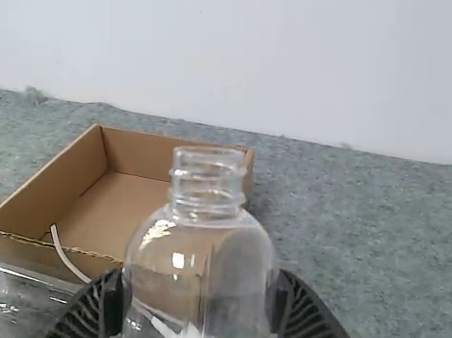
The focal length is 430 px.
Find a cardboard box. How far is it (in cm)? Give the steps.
Pixel: (107, 182)
Opposite edges: (24, 267), (171, 138)
Size in the image = √((171 − 24)² + (267 − 138)²) = 196 px
Physical size ≈ 16.9 cm
Distance = focal length × physical size / size in the image = 430 × 16.9 / 196 = 37.1 cm
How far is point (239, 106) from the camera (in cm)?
48.8
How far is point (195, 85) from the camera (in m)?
0.49
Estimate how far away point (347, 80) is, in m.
0.43
